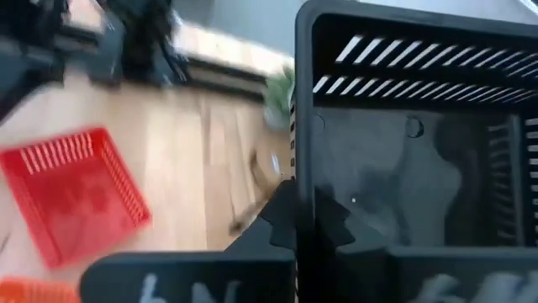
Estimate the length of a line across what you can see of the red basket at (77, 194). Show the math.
True span ~ 15.3 cm
Edge pixels: (53, 139), (102, 250)
Apparent span = sqrt((102 - 53)**2 + (250 - 139)**2) = 121 px
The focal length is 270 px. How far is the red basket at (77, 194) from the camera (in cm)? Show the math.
Depth = focal length * true span / apparent span = 270 * 15.3 / 121 = 34.1 cm
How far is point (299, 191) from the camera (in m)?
0.082
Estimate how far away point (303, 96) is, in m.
0.086
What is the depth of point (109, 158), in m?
0.387
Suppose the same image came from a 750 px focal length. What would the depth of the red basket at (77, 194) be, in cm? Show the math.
Depth = focal length * true span / apparent span = 750 * 15.3 / 121 = 94.8 cm
